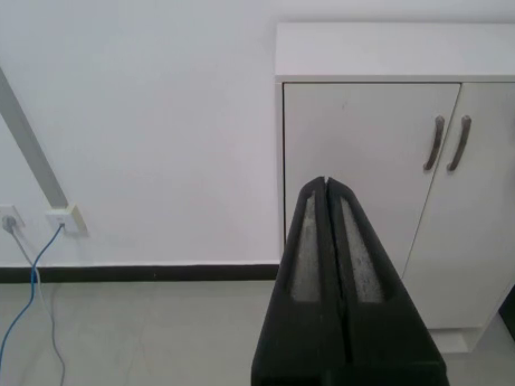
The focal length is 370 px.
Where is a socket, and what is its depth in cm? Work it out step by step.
Location: (59, 216)
Opposite edges: (50, 225), (82, 218)
Span in the image = sqrt((82 - 50)^2 + (225 - 218)^2) = 33 px
Actual span ≈ 9.2 cm
Distance = focal length * actual span / span in the image = 370 * 9.2 / 33 = 103.2 cm
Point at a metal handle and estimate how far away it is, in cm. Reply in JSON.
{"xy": [451, 166], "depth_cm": 58.9}
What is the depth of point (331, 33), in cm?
64.6
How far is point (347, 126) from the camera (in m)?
0.538
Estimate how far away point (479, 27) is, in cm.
70.3
